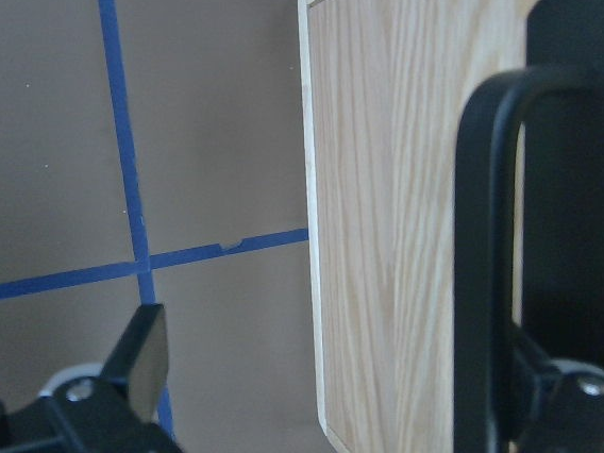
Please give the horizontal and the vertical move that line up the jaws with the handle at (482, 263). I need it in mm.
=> 35 right, 33 up
